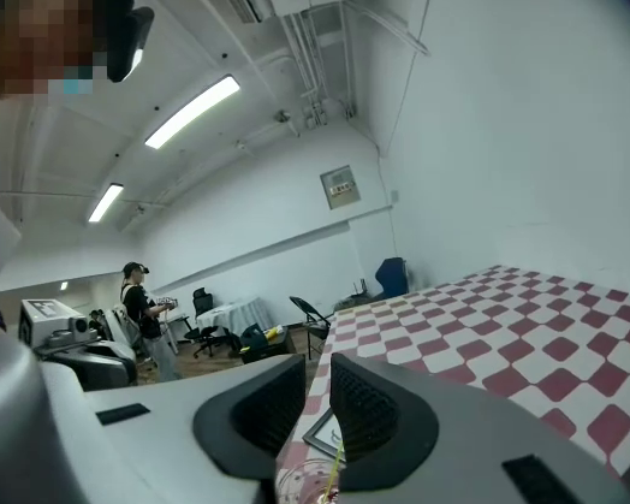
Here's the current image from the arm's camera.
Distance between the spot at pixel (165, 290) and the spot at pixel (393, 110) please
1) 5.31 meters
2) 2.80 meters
1) 5.31 meters
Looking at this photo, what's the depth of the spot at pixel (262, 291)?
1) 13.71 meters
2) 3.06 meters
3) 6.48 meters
2) 3.06 meters
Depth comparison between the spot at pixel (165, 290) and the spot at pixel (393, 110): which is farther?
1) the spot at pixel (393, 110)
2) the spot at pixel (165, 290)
2) the spot at pixel (165, 290)
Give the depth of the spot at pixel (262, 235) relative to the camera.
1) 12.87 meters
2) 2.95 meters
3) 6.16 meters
2) 2.95 meters
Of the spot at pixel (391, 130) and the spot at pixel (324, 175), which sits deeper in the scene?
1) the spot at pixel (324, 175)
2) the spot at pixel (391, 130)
1) the spot at pixel (324, 175)
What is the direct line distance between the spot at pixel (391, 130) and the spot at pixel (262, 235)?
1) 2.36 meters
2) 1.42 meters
1) 2.36 meters
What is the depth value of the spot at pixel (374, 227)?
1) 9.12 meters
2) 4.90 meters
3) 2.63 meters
3) 2.63 meters
